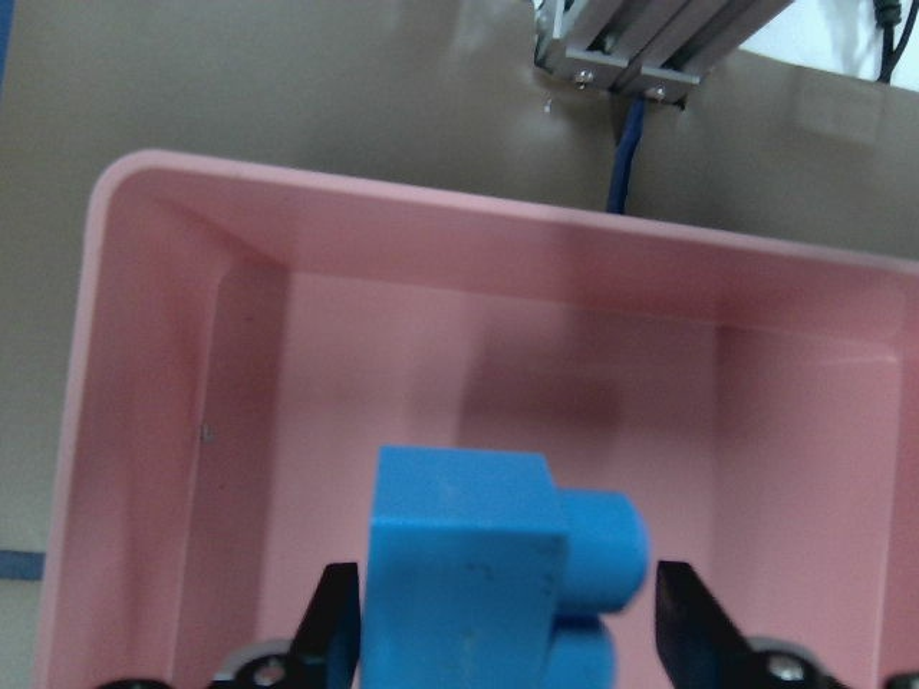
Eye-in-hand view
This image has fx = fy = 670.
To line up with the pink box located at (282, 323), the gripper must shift left.
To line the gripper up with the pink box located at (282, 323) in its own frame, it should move 8.4 cm left and 5.5 cm up.
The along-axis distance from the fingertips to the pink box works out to 10.7 cm.
